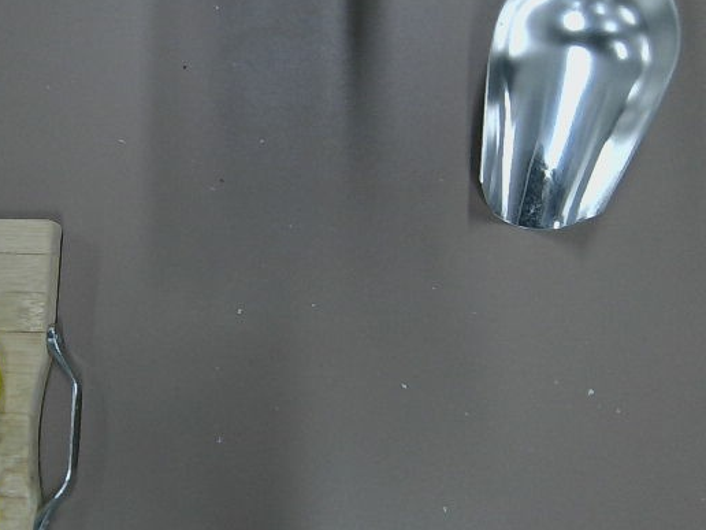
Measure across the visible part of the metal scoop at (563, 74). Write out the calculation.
Physical span ≈ 9.6 cm
Endpoints: (493, 43), (653, 114)
Span in the image = √((653 - 493)² + (114 - 43)²) = 175 px
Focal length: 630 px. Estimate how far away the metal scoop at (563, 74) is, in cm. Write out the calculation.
Depth = focal length · physical span / span in the image = 630 · 9.6 / 175 = 34.6 cm
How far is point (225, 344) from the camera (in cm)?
36.9
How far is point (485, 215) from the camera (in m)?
0.371
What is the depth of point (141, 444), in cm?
36.3
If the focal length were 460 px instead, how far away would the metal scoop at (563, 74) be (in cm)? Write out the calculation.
Depth = focal length · physical span / span in the image = 460 · 9.6 / 175 = 25.2 cm
